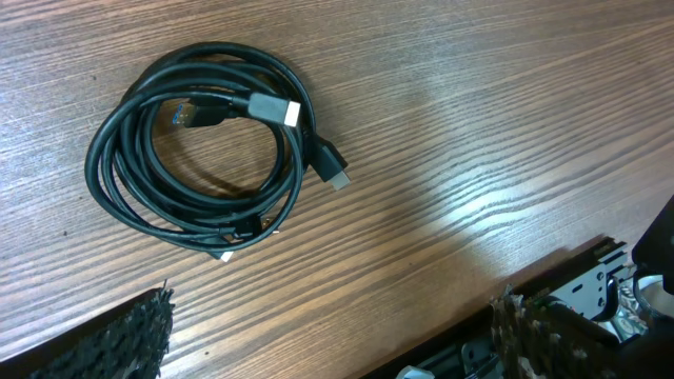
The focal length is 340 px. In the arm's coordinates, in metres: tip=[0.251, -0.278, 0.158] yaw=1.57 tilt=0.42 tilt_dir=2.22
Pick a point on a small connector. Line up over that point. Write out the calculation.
Small connector: at (329, 163)
Going straight down, the gripper lands at: (264, 197)
Error right in the image ≈ 0.042 m
Error up in the image ≈ 0.023 m
Image right, in the arm's axes = (cos(yaw), sin(yaw)) = (cos(1.57), sin(1.57)) = (0.001, 1.000)
Image up, in the arm's axes = (-sin(yaw), cos(yaw)) = (-1.000, 0.001)
Move = error right × image right + error up × image up = 0.042 × (0.001, 1.000) + 0.023 × (-1.000, 0.001) = (-0.023, 0.042) m
Target = tip + move = (0.251, -0.278) + (-0.023, 0.042) = (0.228, -0.236) m
Distance to move = √((-0.023)² + 0.042²) = 0.048 m
Lined up before moving (within 0.02 m)? 0.048 ≥ 0.02, so no
